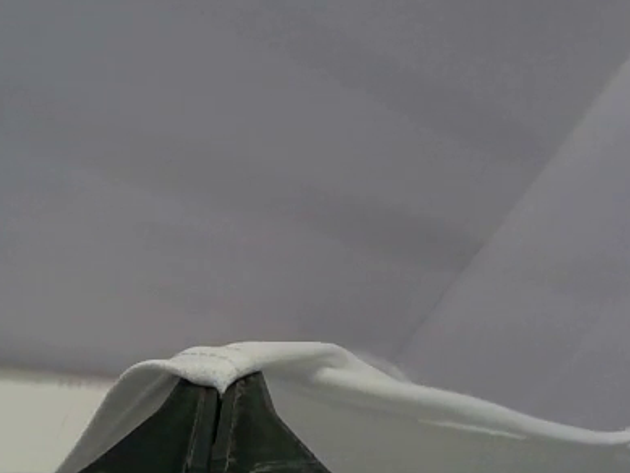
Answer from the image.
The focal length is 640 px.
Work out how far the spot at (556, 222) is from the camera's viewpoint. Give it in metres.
Approximately 0.99 metres.
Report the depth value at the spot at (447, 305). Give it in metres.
Maybe 1.11 metres.
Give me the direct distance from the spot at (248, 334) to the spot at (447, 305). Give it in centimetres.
About 36 centimetres apart.
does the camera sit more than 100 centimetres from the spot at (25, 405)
no
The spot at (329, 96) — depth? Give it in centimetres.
It's 79 centimetres away.
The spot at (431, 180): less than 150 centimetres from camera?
yes
